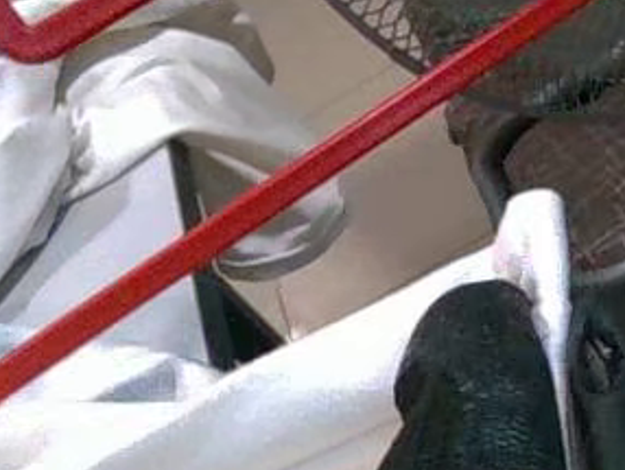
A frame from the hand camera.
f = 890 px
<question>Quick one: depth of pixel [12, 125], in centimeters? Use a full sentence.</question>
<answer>Looking through the camera, pixel [12, 125] is about 38.5 cm away.</answer>
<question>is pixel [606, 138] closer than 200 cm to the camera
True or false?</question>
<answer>True.</answer>
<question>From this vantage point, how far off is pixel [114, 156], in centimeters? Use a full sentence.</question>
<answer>The camera sees pixel [114, 156] at a depth of 39.6 cm.</answer>
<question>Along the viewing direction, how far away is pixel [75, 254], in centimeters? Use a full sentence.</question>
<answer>Along the camera's viewing axis, pixel [75, 254] is 37.0 cm out.</answer>
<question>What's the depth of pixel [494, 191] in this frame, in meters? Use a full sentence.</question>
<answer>The range from the camera to pixel [494, 191] is 0.679 m.</answer>
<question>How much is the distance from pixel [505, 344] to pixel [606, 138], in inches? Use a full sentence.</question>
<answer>The straight-line distance between pixel [505, 344] and pixel [606, 138] is 25.2 in.</answer>
